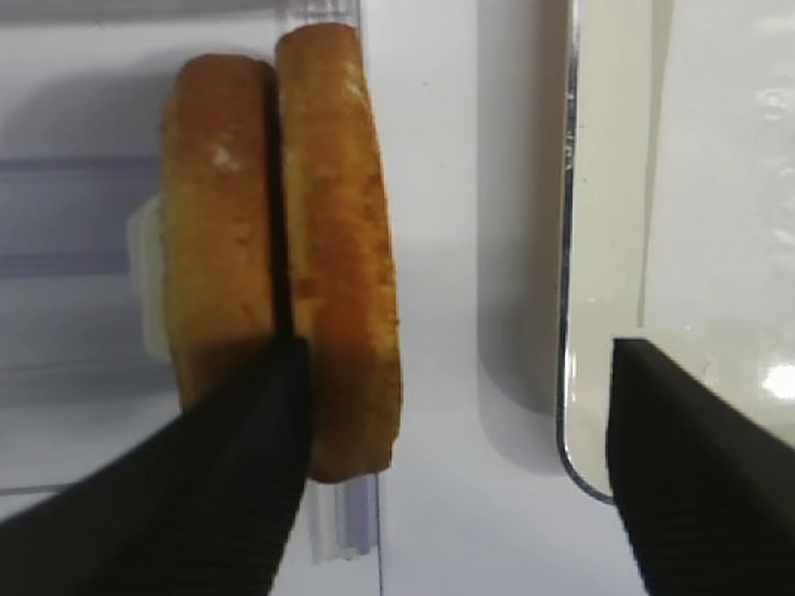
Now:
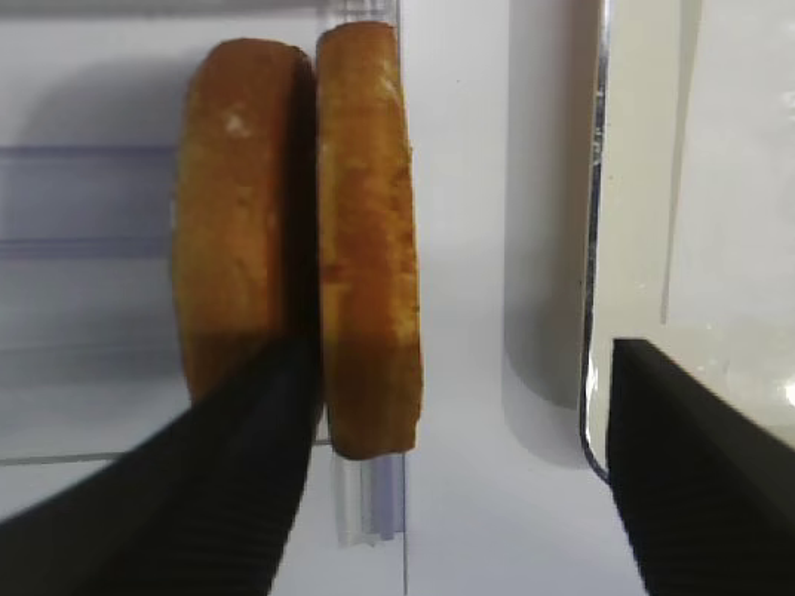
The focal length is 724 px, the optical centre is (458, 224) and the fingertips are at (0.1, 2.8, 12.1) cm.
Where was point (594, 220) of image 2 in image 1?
[567, 225]
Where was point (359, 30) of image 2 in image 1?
[321, 32]
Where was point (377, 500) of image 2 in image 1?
[352, 513]
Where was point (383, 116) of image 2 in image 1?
[350, 121]
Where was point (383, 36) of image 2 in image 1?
[346, 38]
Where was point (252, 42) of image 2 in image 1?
[219, 58]
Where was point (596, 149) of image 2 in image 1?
[569, 152]
